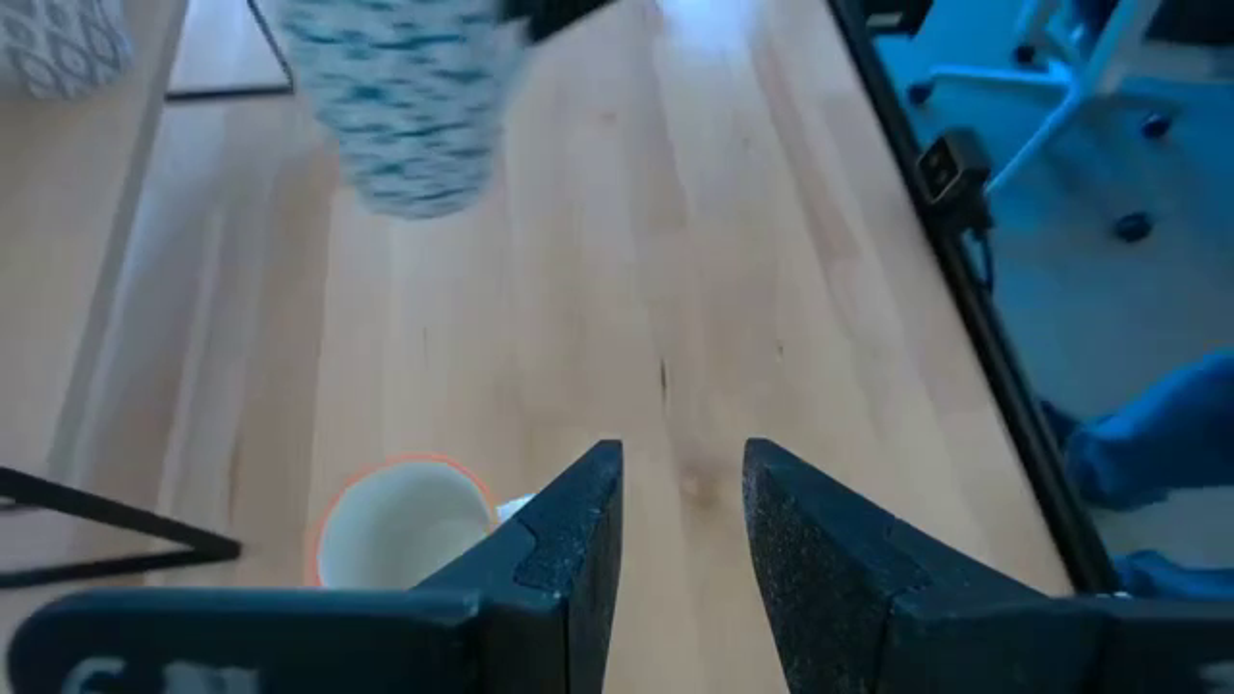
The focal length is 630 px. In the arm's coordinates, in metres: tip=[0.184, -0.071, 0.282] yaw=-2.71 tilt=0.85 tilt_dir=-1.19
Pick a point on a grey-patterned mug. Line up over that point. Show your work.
Grey-patterned mug: at (66, 49)
Where the gripper would land: (614, 624)
Gap right in the picture ≈ -0.295 m
Gap up in the picture ≈ 0.258 m
Picture right, in the arm's axes = (cos(yaw), sin(yaw)) = (cos(-2.71), sin(-2.71)) = (-0.908, -0.418)
Picture up, in the arm's axes = (-sin(yaw), cos(yaw)) = (0.418, -0.908)
Move = gap right * picture right + gap up * picture up = -0.295 * (-0.908, -0.418) + 0.258 * (0.418, -0.908) = (0.376, -0.111) m
Goal = tip + move = (0.184, -0.071) + (0.376, -0.111) = (0.560, -0.182) m
Length of the move = sqrt(0.376^2 + (-0.111)^2) = 0.392 m
Lined up already (within 0.02 m)? 0.392 >= 0.02, so no
